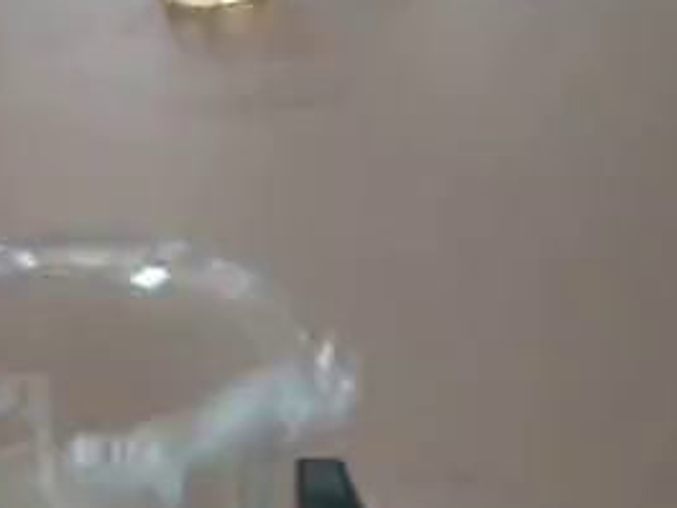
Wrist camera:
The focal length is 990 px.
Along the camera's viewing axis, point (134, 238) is 28.7 centimeters out.
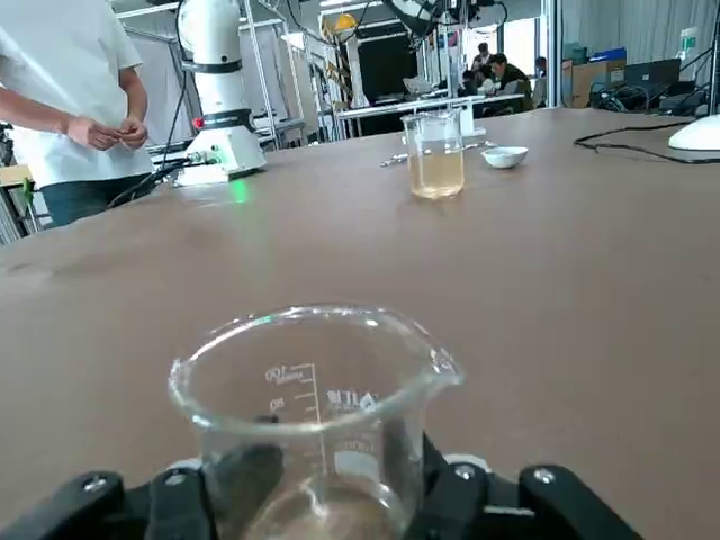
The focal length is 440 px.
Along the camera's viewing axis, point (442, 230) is 42.3 centimeters out.
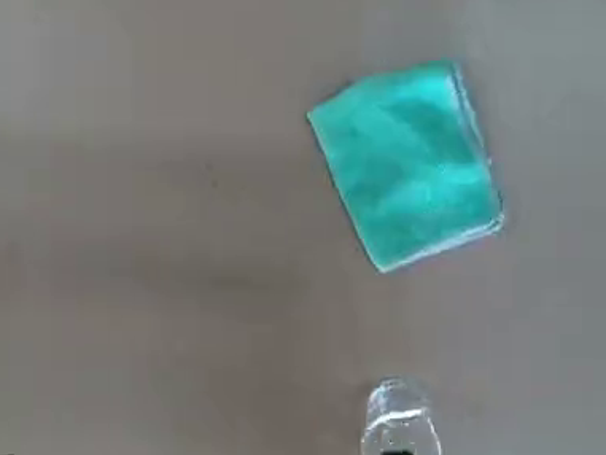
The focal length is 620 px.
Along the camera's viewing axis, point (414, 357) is 53.6 centimeters out.
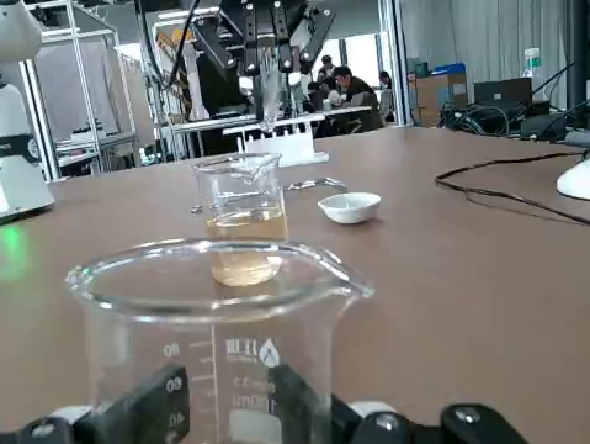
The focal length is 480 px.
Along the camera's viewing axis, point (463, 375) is 24.4 centimeters out.
